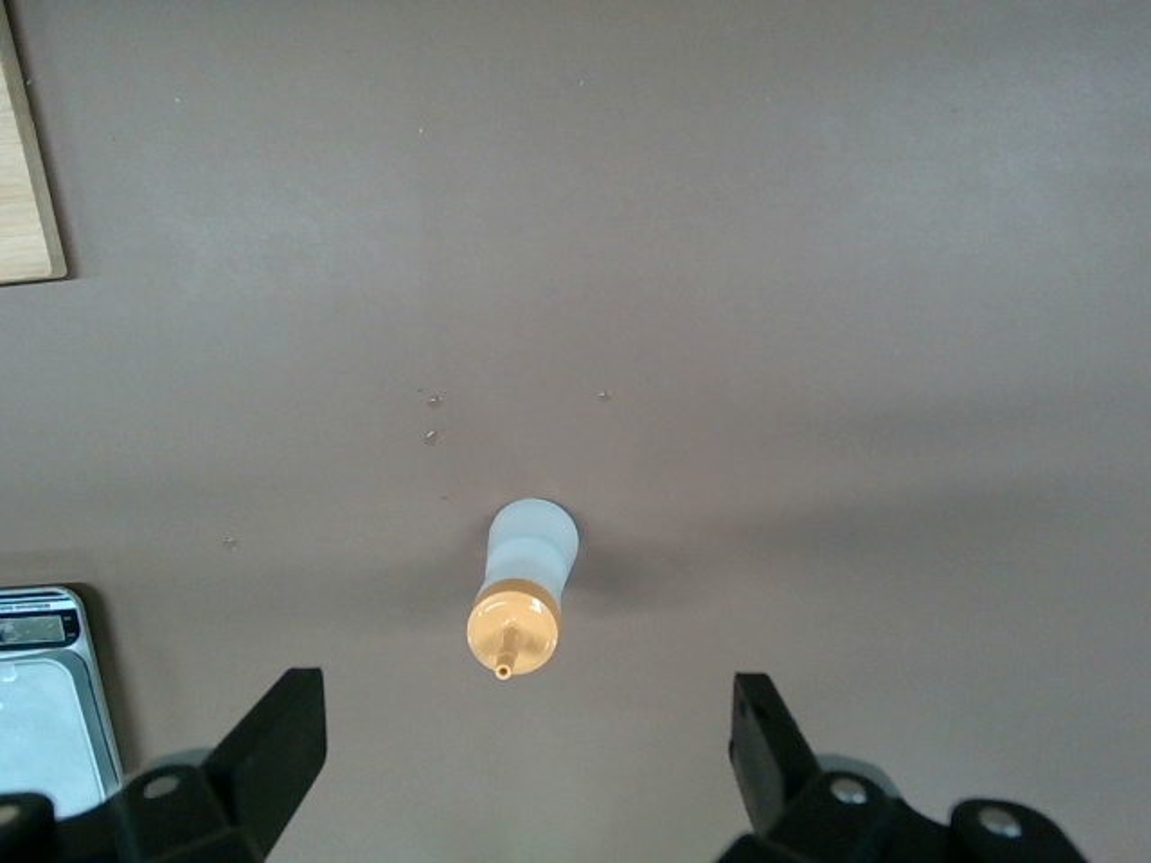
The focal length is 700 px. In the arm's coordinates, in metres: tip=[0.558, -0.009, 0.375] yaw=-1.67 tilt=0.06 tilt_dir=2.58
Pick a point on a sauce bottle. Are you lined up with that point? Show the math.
Sauce bottle: at (522, 594)
Going straight down, the gripper lands at: (574, 427)
Offset right in the image ~ -0.027 m
Offset up in the image ~ -0.071 m
Image right, in the arm's axes = (cos(yaw), sin(yaw)) = (cos(-1.67), sin(-1.67)) = (-0.099, -0.995)
Image up, in the arm's axes = (-sin(yaw), cos(yaw)) = (0.995, -0.099)
Move = offset right * image right + offset up * image up = -0.027 * (-0.099, -0.995) + (-0.071) * (0.995, -0.099) = (-0.068, 0.034) m
Target = tip + move = (0.558, -0.009) + (-0.068, 0.034) = (0.490, 0.025) m
Distance to move = sqrt((-0.068)**2 + 0.034**2) = 0.076 m
Lined up (within 0.02 m)? 0.076 >= 0.02, so no
